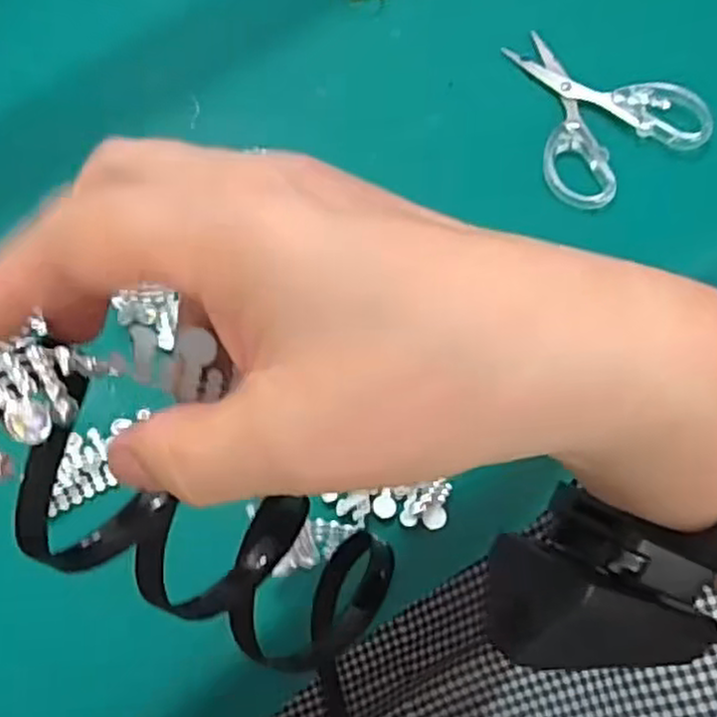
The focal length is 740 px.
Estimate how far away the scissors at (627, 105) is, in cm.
39.2
